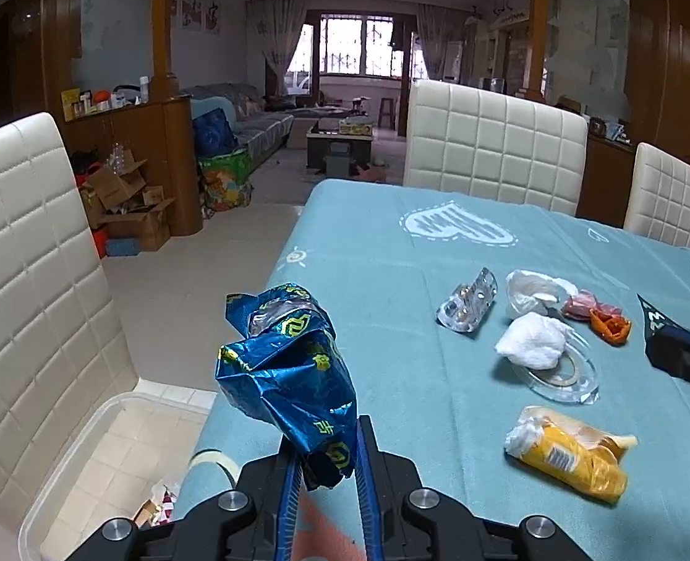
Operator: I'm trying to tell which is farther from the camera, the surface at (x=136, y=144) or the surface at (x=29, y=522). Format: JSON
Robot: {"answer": "surface at (x=136, y=144)"}
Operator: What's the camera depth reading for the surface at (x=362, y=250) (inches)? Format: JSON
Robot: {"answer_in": 16.6}
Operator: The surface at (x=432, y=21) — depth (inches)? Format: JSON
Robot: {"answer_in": 179.4}
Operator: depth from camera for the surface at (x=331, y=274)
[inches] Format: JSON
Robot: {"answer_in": 14.7}
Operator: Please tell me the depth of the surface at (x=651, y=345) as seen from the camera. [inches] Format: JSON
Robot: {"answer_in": 12.1}
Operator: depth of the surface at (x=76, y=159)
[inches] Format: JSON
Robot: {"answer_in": 71.1}
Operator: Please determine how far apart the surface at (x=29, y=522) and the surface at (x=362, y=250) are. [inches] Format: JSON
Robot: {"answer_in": 18.9}
